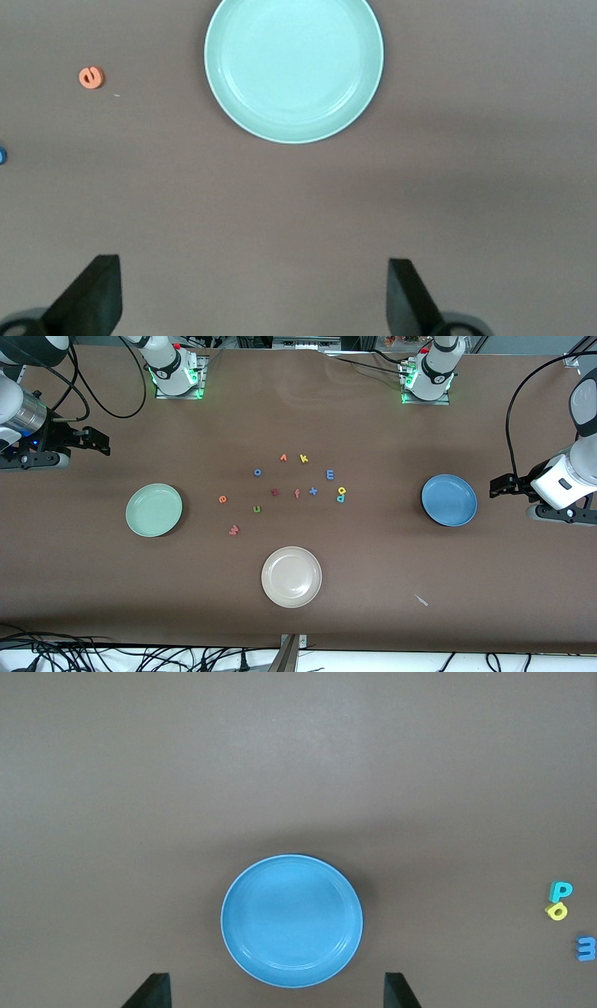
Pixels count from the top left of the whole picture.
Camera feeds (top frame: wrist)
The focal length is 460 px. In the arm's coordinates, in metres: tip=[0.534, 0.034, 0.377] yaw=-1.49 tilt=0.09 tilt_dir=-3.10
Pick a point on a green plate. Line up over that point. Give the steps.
Green plate: pixel (293, 52)
Where the gripper would land: (276, 88)
Offset right in the picture ≈ 0.020 m
Offset up in the picture ≈ 0.042 m
Picture right, in the arm's axes = (cos(yaw), sin(yaw)) = (cos(-1.49), sin(-1.49)) = (0.081, -0.997)
Picture up, in the arm's axes = (-sin(yaw), cos(yaw)) = (0.997, 0.081)
Move = offset right × picture right + offset up × picture up = 0.020 × (0.081, -0.997) + 0.042 × (0.997, 0.081) = (0.043, -0.017) m
New position = tip + move = (0.534, 0.034) + (0.043, -0.017) = (0.577, 0.017) m
Length of the move = √(0.043² + (-0.017)²) = 0.046 m
Lined up before the move (within 0.02 m)? 0.046 ≥ 0.02, so no
